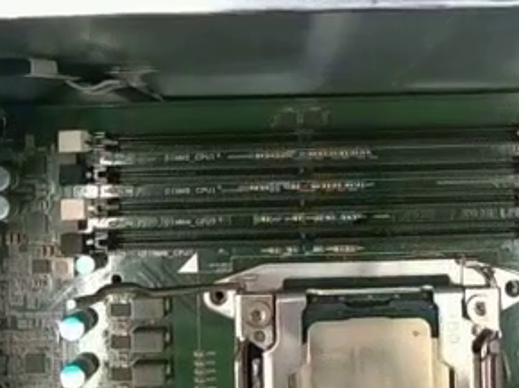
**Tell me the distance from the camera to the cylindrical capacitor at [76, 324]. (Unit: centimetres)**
Around 21.6 cm

